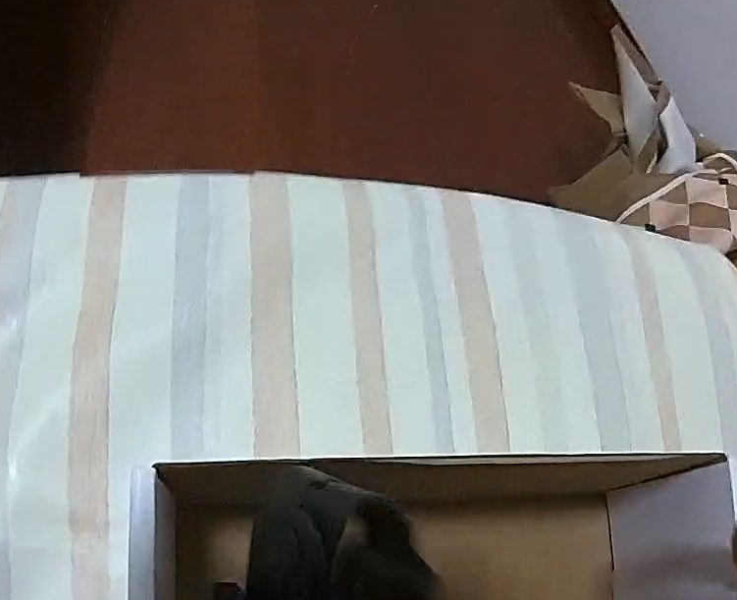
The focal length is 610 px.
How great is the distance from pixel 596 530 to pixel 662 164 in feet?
2.070

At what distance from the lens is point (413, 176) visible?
33.31 inches

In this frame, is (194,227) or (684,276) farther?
(684,276)

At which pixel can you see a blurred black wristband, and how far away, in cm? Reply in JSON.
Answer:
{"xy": [318, 580], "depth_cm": 9.7}

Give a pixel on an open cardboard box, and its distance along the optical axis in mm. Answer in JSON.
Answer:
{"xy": [671, 562], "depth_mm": 176}

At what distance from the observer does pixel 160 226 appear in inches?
8.69

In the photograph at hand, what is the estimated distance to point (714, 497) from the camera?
16.3cm

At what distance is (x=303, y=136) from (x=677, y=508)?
74.0cm

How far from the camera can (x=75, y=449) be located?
17.7 centimetres

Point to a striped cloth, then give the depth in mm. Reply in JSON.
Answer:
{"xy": [71, 415], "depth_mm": 181}

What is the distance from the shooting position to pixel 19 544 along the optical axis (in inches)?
6.23

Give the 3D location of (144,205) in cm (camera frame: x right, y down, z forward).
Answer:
(-8.5, -4.0, 22.3)

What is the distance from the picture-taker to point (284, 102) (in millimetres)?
848

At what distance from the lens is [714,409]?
0.829 feet

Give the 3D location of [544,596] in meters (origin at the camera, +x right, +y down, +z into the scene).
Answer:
(0.068, 0.103, 0.195)

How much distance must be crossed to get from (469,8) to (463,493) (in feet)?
3.679

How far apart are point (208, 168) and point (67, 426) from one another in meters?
0.633

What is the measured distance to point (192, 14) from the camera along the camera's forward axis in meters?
0.899

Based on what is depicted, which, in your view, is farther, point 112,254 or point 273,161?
point 273,161
